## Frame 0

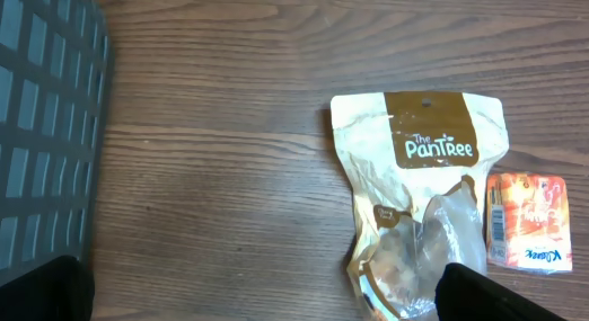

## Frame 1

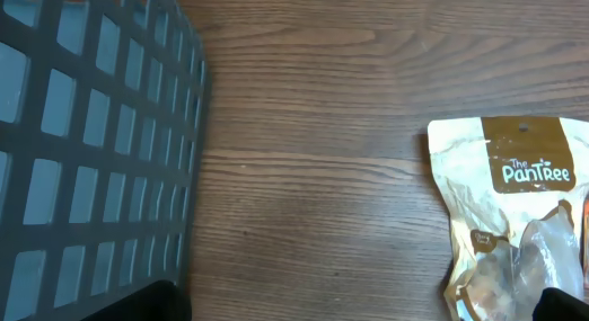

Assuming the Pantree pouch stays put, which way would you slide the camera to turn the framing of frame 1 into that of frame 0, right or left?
right

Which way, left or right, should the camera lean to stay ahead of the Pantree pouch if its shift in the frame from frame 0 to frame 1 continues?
right

